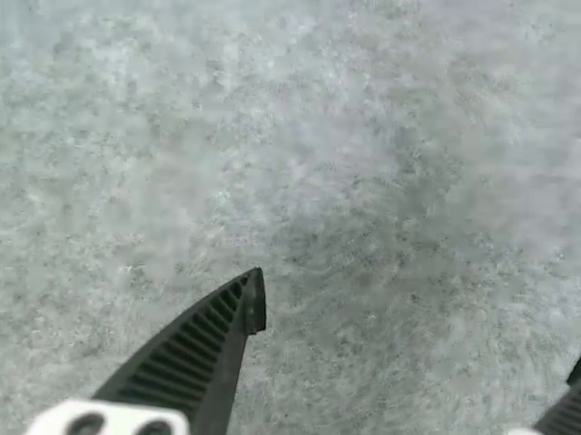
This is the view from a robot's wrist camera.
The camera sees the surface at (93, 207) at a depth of 16.8 cm.
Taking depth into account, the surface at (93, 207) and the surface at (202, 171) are 4.6 cm apart.
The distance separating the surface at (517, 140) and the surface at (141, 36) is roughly 18.6 cm.
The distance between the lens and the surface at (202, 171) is 17.8 cm.
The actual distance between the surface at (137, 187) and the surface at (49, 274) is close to 4.8 cm.
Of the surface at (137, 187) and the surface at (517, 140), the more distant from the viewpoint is the surface at (517, 140).
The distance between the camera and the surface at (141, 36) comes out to 17.7 cm.
